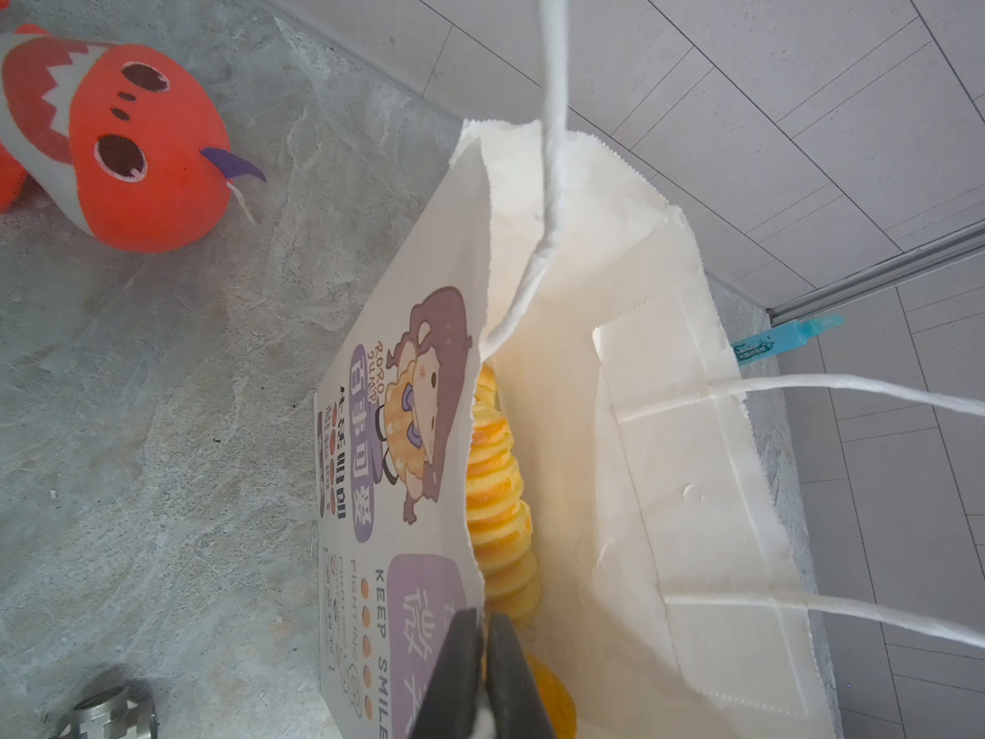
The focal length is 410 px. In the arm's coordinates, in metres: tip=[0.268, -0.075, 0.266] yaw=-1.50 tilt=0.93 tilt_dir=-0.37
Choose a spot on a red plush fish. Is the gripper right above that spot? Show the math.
Red plush fish: at (95, 146)
Where the gripper would land: (416, 611)
Error right in the picture ≈ -0.149 m
Error up in the picture ≈ 0.219 m
Picture right, in the arm's axes = (cos(yaw), sin(yaw)) = (cos(-1.50), sin(-1.50)) = (0.071, -0.997)
Picture up, in the arm's axes = (-sin(yaw), cos(yaw)) = (0.997, 0.071)
Move = error right × picture right + error up × picture up = -0.149 × (0.071, -0.997) + 0.219 × (0.997, 0.071) = (0.208, 0.164) m
Goal = tip + move = (0.268, -0.075) + (0.208, 0.164) = (0.476, 0.089) m
Distance to move = √(0.208² + 0.164²) = 0.265 m
Lined up (within 0.02 m)? 0.265 ≥ 0.02, so no
